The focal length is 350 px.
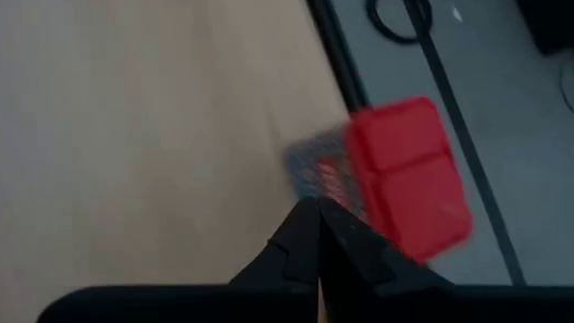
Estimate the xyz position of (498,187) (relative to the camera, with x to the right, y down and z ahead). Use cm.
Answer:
(89.7, 11.0, 149.8)

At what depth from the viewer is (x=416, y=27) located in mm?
1442

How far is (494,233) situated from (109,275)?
161.3 centimetres

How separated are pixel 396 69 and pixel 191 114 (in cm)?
133.1

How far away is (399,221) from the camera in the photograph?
0.14 metres

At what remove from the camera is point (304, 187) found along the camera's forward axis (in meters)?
0.20

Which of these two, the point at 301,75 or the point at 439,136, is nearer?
the point at 439,136

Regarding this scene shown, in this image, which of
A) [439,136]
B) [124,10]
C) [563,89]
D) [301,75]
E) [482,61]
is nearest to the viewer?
[439,136]

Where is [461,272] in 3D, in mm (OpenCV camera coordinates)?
(680, 432, 1384)

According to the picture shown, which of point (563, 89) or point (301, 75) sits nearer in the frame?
point (301, 75)

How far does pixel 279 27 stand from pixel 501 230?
1.59 meters

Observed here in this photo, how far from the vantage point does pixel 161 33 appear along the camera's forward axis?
190mm

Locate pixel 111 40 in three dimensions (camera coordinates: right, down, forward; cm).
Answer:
(-9.2, -6.3, 18.1)

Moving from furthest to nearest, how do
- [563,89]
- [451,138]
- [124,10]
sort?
1. [563,89]
2. [451,138]
3. [124,10]

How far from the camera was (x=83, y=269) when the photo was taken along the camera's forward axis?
16.6cm

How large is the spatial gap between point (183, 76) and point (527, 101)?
6.090ft

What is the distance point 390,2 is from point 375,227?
148.9cm

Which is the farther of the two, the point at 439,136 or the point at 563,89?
the point at 563,89

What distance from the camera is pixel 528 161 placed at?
1574 mm

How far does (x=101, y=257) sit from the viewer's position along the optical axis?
16.9cm

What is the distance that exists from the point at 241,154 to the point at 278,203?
0.04m

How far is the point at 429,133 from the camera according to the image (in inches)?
5.93

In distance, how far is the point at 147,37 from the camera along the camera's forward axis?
0.19m
